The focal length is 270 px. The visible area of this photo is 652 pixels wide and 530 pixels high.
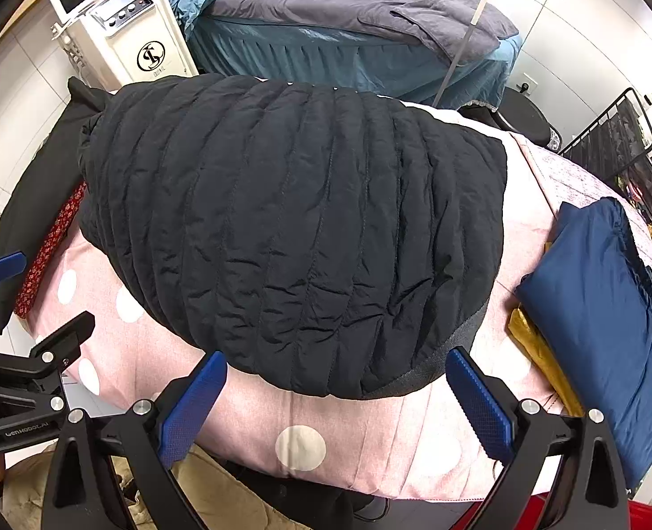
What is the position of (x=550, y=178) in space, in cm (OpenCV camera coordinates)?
(44.8, -17.9, 39.2)

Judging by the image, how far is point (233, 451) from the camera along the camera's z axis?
1.033ft

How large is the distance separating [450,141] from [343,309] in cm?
14.3

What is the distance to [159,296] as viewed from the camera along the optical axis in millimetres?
156

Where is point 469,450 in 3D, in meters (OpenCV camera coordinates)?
(0.210, 0.272, 0.293)

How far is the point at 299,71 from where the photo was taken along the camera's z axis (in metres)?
0.946

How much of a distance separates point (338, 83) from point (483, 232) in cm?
100.7

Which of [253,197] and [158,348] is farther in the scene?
[158,348]

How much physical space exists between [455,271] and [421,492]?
1.241 ft

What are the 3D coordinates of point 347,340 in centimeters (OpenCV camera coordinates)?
(1.3, 4.6, 16.4)

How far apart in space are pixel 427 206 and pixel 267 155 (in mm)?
96

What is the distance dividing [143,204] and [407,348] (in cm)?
17.5

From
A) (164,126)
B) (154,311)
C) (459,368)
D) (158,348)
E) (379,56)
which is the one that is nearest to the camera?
(459,368)

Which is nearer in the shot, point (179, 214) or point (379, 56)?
point (179, 214)

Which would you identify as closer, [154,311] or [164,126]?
[164,126]

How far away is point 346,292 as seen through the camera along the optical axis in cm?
15.2

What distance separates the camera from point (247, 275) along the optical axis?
141mm

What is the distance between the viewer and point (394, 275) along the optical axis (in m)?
0.157

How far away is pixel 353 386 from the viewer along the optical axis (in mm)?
160

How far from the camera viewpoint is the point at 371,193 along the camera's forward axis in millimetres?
152

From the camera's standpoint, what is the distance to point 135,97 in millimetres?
126

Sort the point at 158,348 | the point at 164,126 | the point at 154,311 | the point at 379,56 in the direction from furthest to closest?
the point at 379,56 > the point at 158,348 > the point at 154,311 > the point at 164,126

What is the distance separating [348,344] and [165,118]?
7.17 inches
